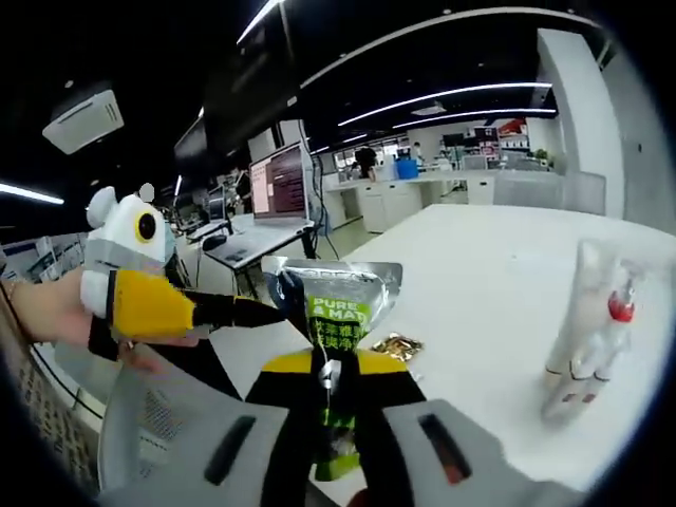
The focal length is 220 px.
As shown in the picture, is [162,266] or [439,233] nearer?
[162,266]

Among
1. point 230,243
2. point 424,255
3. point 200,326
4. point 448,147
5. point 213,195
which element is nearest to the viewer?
point 200,326

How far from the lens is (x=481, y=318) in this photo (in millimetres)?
300

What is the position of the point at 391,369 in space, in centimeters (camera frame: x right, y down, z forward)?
(2.4, 5.0, 8.5)

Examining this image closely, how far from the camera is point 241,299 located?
17.5cm

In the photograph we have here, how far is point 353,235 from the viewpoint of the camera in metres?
3.394

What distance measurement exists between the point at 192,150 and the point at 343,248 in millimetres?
2158

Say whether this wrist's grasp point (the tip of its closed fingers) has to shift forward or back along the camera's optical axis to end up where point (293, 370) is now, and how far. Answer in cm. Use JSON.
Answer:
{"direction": "back", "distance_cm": 4.6}

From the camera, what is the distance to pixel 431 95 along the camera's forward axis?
352.3 centimetres

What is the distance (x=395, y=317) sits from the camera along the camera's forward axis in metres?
0.376

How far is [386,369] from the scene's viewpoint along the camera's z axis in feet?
0.281

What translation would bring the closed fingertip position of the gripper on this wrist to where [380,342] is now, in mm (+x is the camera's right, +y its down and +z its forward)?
(59, 85, 196)

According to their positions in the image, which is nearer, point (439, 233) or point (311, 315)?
point (311, 315)

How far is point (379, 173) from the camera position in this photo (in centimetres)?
290.3

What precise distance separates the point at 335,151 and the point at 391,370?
5.807m

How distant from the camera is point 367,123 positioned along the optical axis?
499.7cm

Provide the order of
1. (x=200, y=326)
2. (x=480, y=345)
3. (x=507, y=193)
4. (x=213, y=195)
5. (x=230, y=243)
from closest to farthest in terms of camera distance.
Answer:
(x=200, y=326) < (x=480, y=345) < (x=230, y=243) < (x=507, y=193) < (x=213, y=195)

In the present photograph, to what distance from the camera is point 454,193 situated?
422.9cm

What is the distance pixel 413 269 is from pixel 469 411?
1.240 ft

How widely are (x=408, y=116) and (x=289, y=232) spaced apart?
235.68 inches

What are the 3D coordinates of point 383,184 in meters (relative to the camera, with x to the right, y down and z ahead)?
(0.625, -0.896, 2.756)

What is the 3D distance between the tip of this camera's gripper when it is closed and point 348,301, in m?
0.030

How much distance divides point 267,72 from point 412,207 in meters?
2.541

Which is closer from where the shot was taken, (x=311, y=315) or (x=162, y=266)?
(x=311, y=315)

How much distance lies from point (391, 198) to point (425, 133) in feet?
12.227

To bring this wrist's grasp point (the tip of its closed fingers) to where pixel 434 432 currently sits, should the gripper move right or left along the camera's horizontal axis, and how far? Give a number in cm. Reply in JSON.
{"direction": "right", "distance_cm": 1.7}

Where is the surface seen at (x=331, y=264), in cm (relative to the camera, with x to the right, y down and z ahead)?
(-0.3, 0.7, 14.1)
